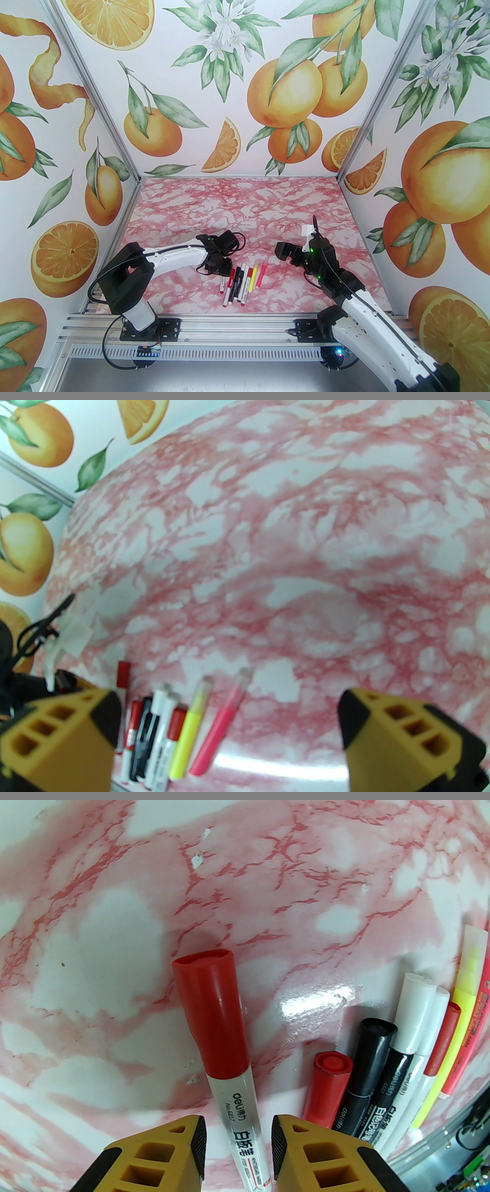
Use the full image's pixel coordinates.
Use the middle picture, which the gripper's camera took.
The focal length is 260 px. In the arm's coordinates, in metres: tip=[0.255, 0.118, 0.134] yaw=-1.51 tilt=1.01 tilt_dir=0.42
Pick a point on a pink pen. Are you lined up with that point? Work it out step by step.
Pink pen: at (222, 729)
Spot straight below the gripper: (310, 698)
Gap right in the picture ~ -0.084 m
Gap up in the picture ~ -0.029 m
Picture right, in the arm's axes = (cos(yaw), sin(yaw)) = (cos(-1.51), sin(-1.51)) = (0.061, -0.998)
Picture up, in the arm's axes = (-sin(yaw), cos(yaw)) = (0.998, 0.061)
Move = gap right * picture right + gap up * picture up = -0.084 * (0.061, -0.998) + (-0.029) * (0.998, 0.061) = (-0.034, 0.082) m
Target = tip + move = (0.255, 0.118) + (-0.034, 0.082) = (0.221, 0.200) m
Distance to move = sqrt((-0.034)**2 + 0.082**2) = 0.089 m
Lined up (within 0.02 m)? 0.089 >= 0.02, so no
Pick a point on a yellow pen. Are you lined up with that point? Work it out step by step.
Yellow pen: at (191, 736)
Spot straight below the gripper: (310, 698)
Gap right in the picture ~ -0.124 m
Gap up in the picture ~ -0.042 m
Picture right, in the arm's axes = (cos(yaw), sin(yaw)) = (cos(-1.51), sin(-1.51)) = (0.061, -0.998)
Picture up, in the arm's axes = (-sin(yaw), cos(yaw)) = (0.998, 0.061)
Move = gap right * picture right + gap up * picture up = -0.124 * (0.061, -0.998) + (-0.042) * (0.998, 0.061) = (-0.049, 0.121) m
Target = tip + move = (0.255, 0.118) + (-0.049, 0.121) = (0.206, 0.239) m
Distance to move = sqrt((-0.049)**2 + 0.121**2) = 0.131 m
Lined up (within 0.02 m)? 0.131 >= 0.02, so no
